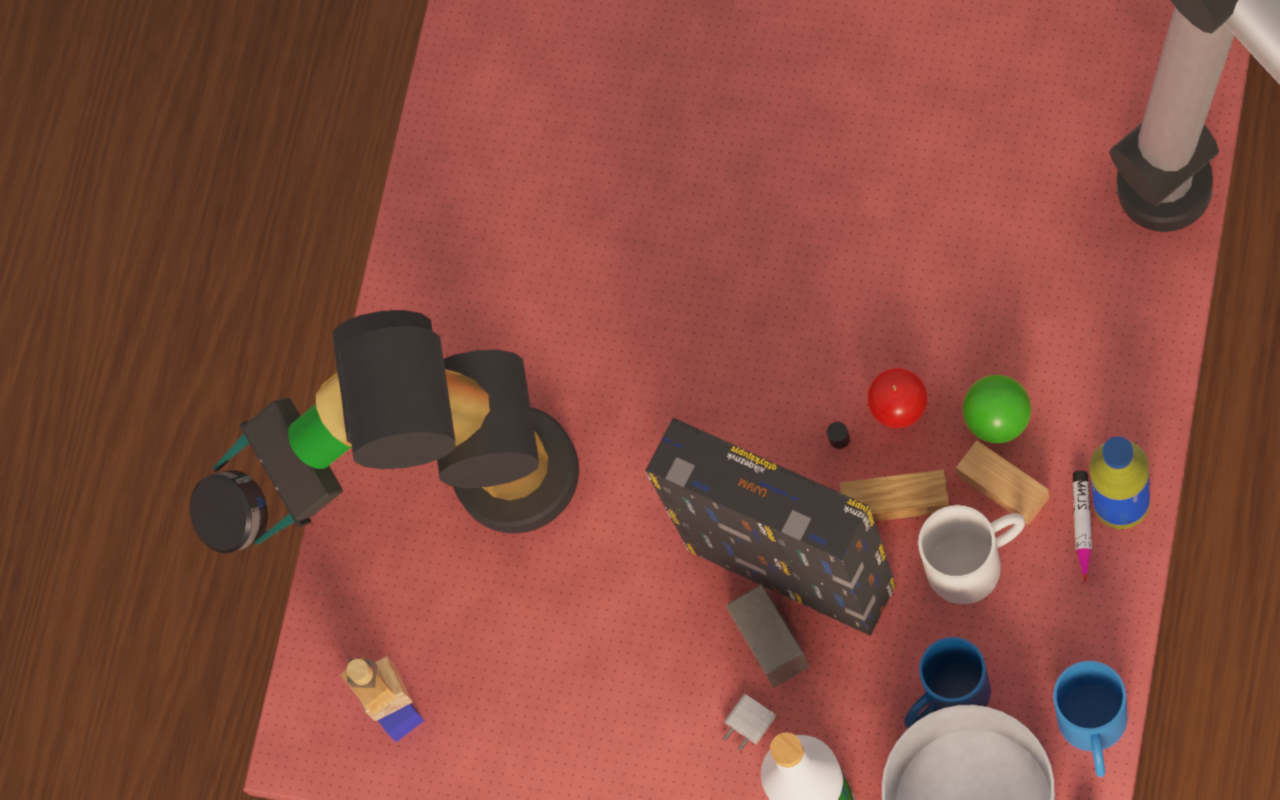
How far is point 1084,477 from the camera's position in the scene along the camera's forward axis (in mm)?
3415

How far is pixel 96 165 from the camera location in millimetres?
4778

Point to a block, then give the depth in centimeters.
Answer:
(1002,482), 340.9 centimeters

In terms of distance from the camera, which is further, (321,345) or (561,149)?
(321,345)

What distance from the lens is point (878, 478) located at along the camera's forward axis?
3.436 m

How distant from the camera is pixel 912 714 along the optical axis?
3303 millimetres

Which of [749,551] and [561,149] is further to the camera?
[561,149]

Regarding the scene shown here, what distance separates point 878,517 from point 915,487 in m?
0.051

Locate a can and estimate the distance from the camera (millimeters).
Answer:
[228,511], 3465 millimeters

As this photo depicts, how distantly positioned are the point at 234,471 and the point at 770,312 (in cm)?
59.7

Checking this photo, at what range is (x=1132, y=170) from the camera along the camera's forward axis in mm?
3400

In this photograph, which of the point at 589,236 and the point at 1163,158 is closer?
the point at 1163,158

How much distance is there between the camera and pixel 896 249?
3542 millimetres

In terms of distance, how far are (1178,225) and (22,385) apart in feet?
6.201

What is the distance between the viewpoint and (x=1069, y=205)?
138.84 inches

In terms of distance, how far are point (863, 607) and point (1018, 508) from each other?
0.207 m

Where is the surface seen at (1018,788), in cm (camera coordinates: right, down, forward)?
(38.3, 39.3, 333.6)

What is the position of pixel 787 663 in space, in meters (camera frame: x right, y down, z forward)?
(0.150, 0.269, 3.359)

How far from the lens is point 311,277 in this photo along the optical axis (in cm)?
466.8
